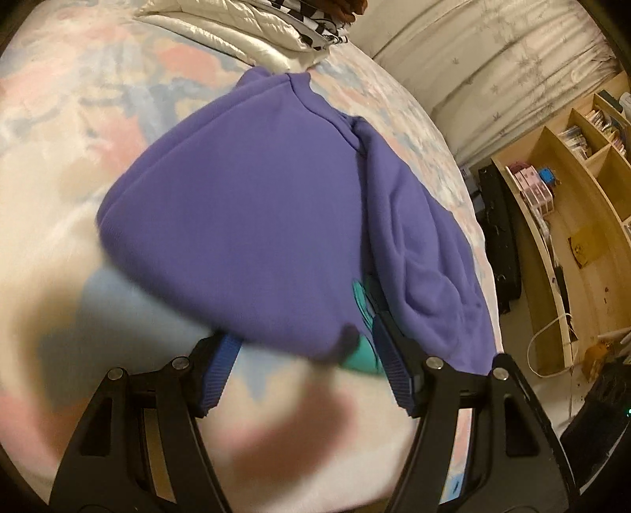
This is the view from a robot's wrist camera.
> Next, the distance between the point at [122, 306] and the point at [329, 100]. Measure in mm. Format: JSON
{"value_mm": 439}
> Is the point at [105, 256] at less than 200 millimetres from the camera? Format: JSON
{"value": true}
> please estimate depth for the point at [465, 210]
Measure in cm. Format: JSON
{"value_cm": 78}
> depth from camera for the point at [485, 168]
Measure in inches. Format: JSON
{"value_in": 53}
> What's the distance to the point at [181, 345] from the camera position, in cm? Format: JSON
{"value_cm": 11}
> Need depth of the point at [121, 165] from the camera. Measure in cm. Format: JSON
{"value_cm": 13}
